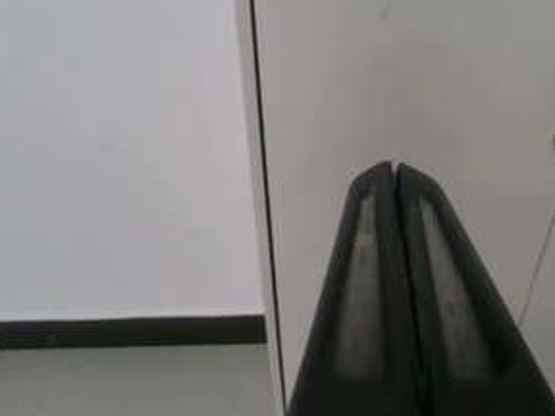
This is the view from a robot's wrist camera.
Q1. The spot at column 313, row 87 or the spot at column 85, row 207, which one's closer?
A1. spot at column 313, row 87

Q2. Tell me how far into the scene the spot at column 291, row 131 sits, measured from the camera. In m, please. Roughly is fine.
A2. 0.42

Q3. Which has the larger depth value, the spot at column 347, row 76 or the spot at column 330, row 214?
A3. spot at column 330, row 214

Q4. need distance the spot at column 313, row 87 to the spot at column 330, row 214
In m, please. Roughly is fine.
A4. 0.11

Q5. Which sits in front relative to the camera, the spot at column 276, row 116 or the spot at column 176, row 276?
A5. spot at column 276, row 116

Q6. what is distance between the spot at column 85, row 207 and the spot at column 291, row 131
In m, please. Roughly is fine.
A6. 0.47

